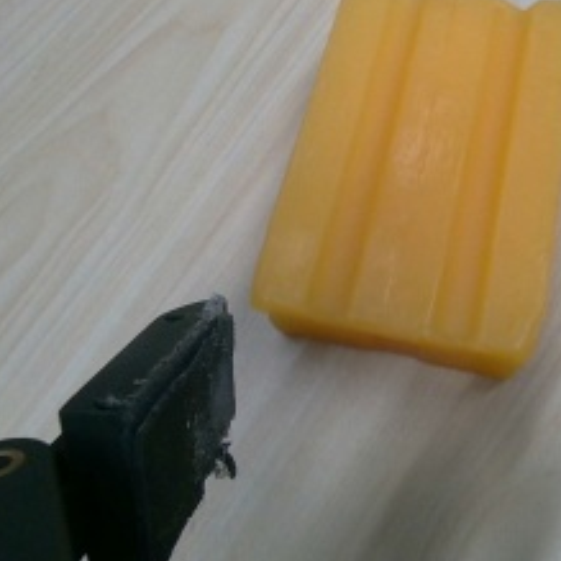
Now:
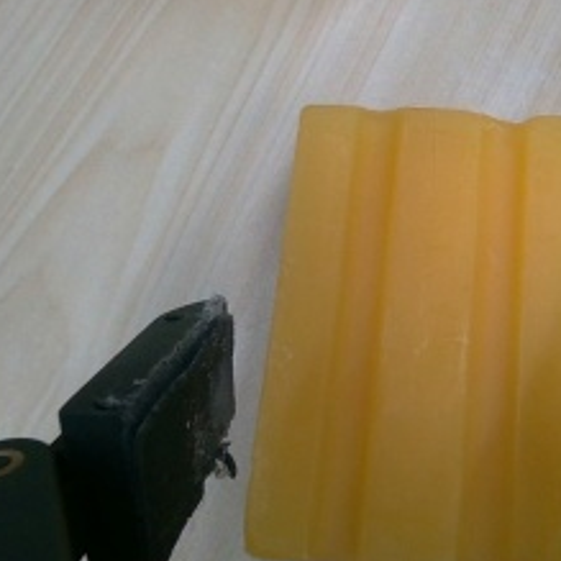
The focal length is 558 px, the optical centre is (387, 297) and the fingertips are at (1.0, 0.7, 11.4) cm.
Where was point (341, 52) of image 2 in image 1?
out of view
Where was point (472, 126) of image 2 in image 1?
[486, 4]
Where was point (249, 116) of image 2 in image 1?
[301, 11]
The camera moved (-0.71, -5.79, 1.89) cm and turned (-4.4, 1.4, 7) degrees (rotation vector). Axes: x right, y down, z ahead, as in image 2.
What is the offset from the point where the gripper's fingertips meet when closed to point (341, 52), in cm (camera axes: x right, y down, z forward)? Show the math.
Same point in image 1: out of view, so can't triangulate
Depth ≈ 17.6 cm
Right of the camera = (x - centre x) × depth / focal length = (341 - 387) × 17.6 / 558 = -1.5 cm
Down from the camera = (y - centre y) × depth / focal length = (52 - 297) × 17.6 / 558 = -7.7 cm
Offset = (right, down, depth) - fingertips = (-1.5, -7.7, 17.6) - (1.0, 0.7, 11.4) = (-2.5, -8.4, 6.2) cm
If I closed now, would that point be between the fingertips? no
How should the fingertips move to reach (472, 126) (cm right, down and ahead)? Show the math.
Same point in image 1: (486, 4)
Lens distortion: small
With the camera's turn undone = (486, 4) rotated by (4.4, -1.4, -7) degrees = (436, -62)
Parallax in y = -62 - 126 = -188 px
Pixels from centre = -62 - 297 = -359 px
Depth = (focal length × move down - pixels from centre × move ahead) / parallax = (558 × (-5.79) - (-359) × 1.89) / (-188) = (-3230.82 - (-678.51)) / (-188) = -2552.31 / (-188) = 13.6 cm
Right of the camera = (x - centre x) × depth / focal length = (472 - 387) × 13.6 / 558 = 2.1 cm
Down from the camera = (y - centre y) × depth / focal length = (126 - 297) × 13.6 / 558 = -4.2 cm
Offset = (right, down, depth) - fingertips = (2.1, -4.2, 13.6) - (1.0, 0.7, 11.4) = (1.1, -4.9, 2.2) cm
If I closed now, would that point be between the fingertips? no
